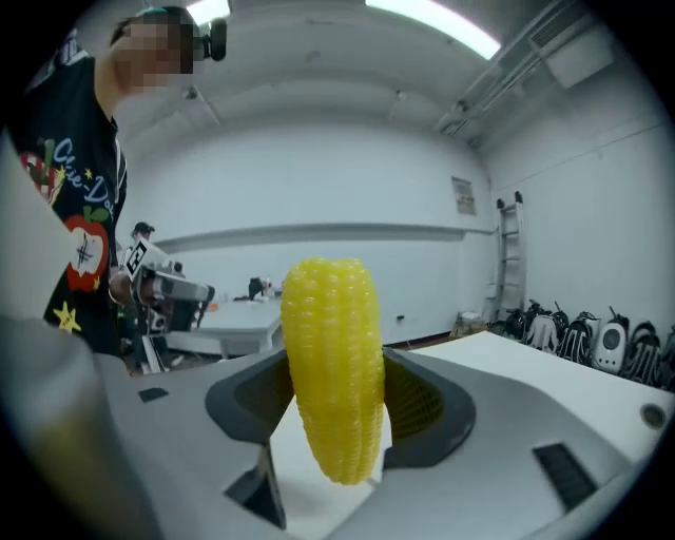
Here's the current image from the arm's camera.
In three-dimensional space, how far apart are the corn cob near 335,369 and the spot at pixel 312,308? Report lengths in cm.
3.2 cm.
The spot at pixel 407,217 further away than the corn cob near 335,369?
Yes.
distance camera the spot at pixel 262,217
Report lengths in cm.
151.7 cm.
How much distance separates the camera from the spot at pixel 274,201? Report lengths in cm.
153.0 cm.
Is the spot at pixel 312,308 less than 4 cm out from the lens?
No.
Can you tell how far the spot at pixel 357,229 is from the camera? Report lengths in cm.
171.9 cm.
